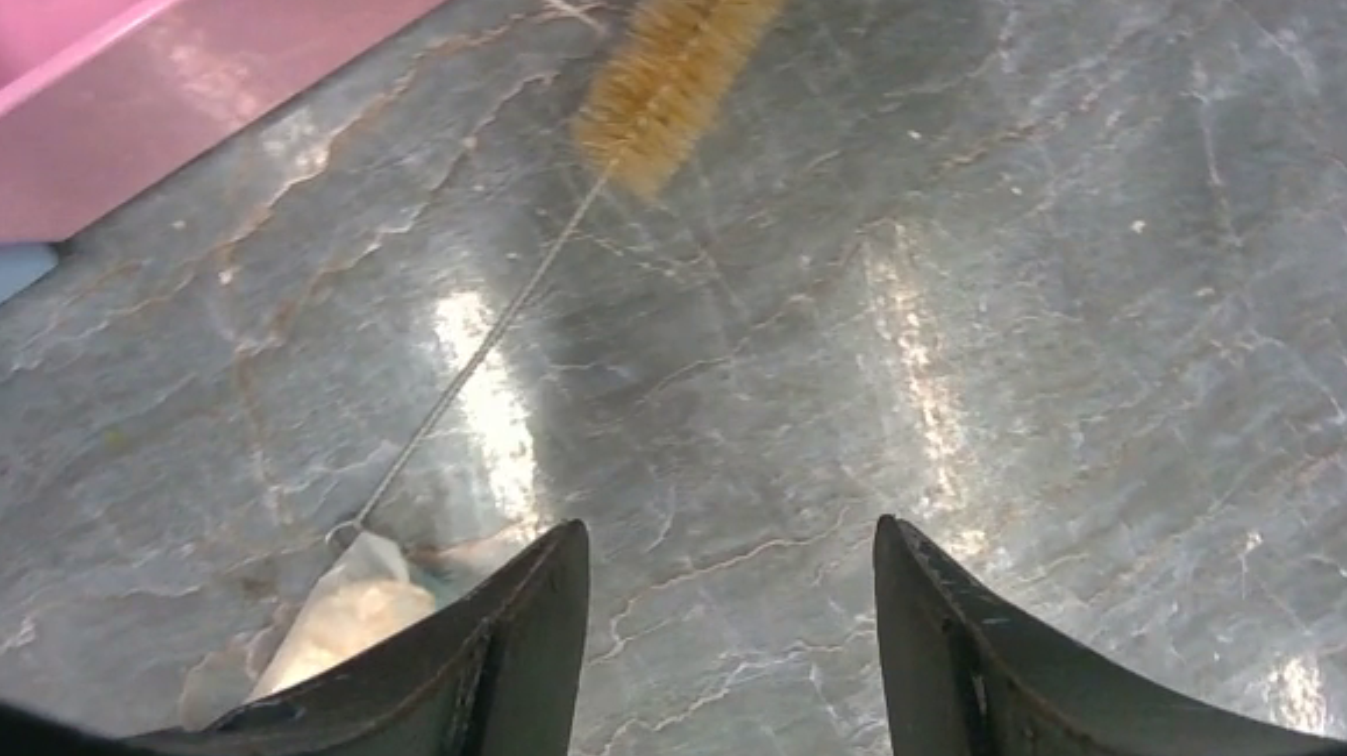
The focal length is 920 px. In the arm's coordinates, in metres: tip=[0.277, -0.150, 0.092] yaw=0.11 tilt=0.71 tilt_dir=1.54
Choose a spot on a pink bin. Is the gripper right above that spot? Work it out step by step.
Pink bin: pixel (131, 50)
Spot straight below the gripper: (697, 448)
Error right in the picture ≈ -0.089 m
Error up in the picture ≈ 0.077 m
Picture right, in the arm's axes = (cos(yaw), sin(yaw)) = (cos(0.11), sin(0.11)) = (0.994, 0.110)
Picture up, in the arm's axes = (-sin(yaw), cos(yaw)) = (-0.110, 0.994)
Move = error right × picture right + error up × picture up = -0.089 × (0.994, 0.110) + 0.077 × (-0.110, 0.994) = (-0.097, 0.067) m
New position = tip + move = (0.277, -0.150) + (-0.097, 0.067) = (0.180, -0.083) m
Length of the move = √((-0.097)² + 0.067²) = 0.118 m
Lined up (within 0.02 m)? 0.118 ≥ 0.02, so no
